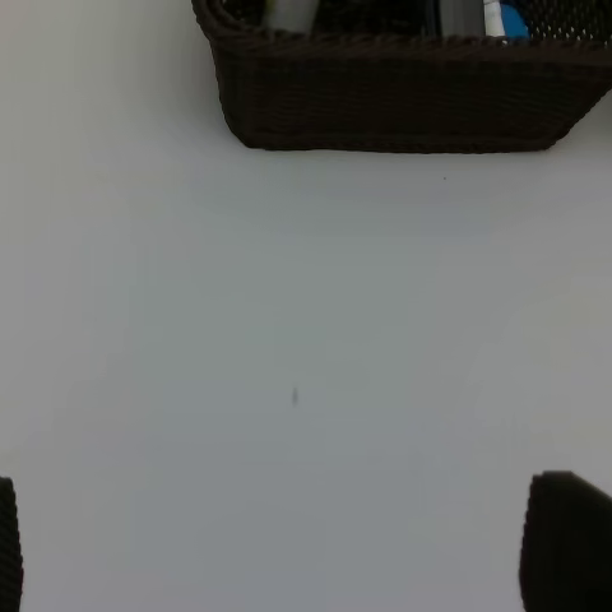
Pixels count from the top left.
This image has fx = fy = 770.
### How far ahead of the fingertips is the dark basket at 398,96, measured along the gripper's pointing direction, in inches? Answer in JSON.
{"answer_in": 15.3}

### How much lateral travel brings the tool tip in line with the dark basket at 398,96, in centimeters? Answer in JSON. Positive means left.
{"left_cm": -8.9}

